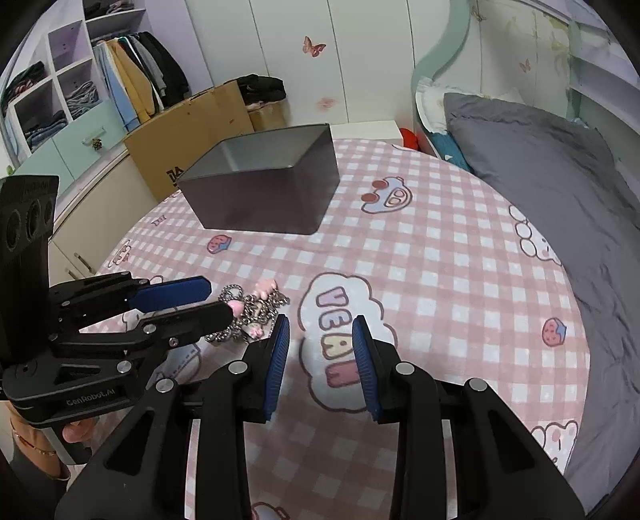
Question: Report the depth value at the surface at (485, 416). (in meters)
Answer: Approximately 0.049 m.

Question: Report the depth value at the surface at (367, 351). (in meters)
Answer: Approximately 0.091 m.

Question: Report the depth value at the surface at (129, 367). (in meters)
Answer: Approximately 0.069 m.

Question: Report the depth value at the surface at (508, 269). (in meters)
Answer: Approximately 0.149 m.

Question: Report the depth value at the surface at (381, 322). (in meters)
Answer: Approximately 0.148 m.

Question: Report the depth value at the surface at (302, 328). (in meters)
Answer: Approximately 0.157 m.

